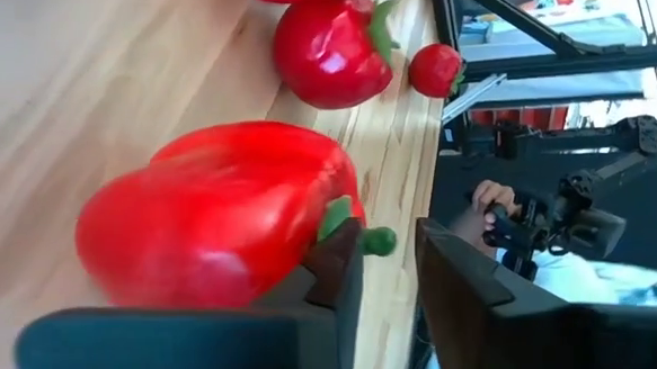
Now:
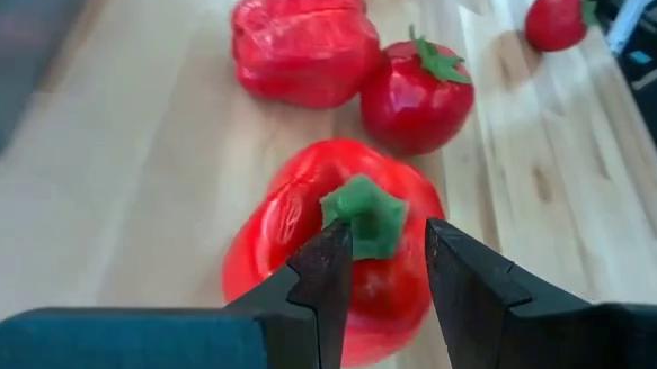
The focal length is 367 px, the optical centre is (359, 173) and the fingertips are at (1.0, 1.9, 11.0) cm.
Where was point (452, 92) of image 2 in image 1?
[377, 68]
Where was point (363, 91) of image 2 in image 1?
[297, 7]
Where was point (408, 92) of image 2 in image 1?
[345, 42]
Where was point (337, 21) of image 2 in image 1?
out of view
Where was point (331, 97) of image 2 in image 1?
out of view
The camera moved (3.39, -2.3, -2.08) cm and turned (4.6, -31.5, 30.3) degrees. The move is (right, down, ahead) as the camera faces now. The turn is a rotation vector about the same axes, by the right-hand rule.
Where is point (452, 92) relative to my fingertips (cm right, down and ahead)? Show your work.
Same point in image 1: (377, 68)
Lens distortion: small
Without the rotation = (377, 68) rotated by (-4.6, 31.5, -30.3) degrees = (533, 34)
Parallax in x = 533 − 452 = 81 px
Pixels from centre = 533 − 359 = 174 px
Depth = (focal length × move right − pixels from centre × move ahead) / parallax = (367 × 3.39 − 174 × (-2.08)) / 81 = (1244.13 − (-361.92)) / 81 = 1606.05 / 81 = 19.8 cm
Right of the camera = (x − centre x) × depth / focal length = (452 − 359) × 19.8 / 367 = 5.0 cm
Down from the camera = (y − centre y) × depth / focal length = (92 − 173) × 19.8 / 367 = -4.4 cm
Offset = (right, down, depth) − fingertips = (5.0, -4.4, 19.8) − (1.0, 1.9, 11.0) = (4.0, -6.3, 8.8) cm
Would the fingertips close on that exact spot? no
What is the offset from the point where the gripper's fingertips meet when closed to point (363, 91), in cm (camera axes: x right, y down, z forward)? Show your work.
Same point in image 1: (297, 7)
Lens distortion: small
Without the rotation = (297, 7) rotated by (-4.6, 31.5, -30.3) degrees = (426, 40)
Parallax in x = 426 − 363 = 63 px
Pixels from centre = 426 − 359 = 67 px
Depth = (focal length × move right − pixels from centre × move ahead) / parallax = (367 × 3.39 − 67 × (-2.08)) / 63 = (1244.13 − (-139.36)) / 63 = 1383.49 / 63 = 22.0 cm
Right of the camera = (x − centre x) × depth / focal length = (363 − 359) × 22.0 / 367 = 0.2 cm
Down from the camera = (y − centre y) × depth / focal length = (91 − 173) × 22.0 / 367 = -4.9 cm
Offset = (right, down, depth) − fingertips = (0.2, -4.9, 22.0) − (1.0, 1.9, 11.0) = (-0.8, -6.8, 11.0) cm
Would the fingertips close on that exact spot? no
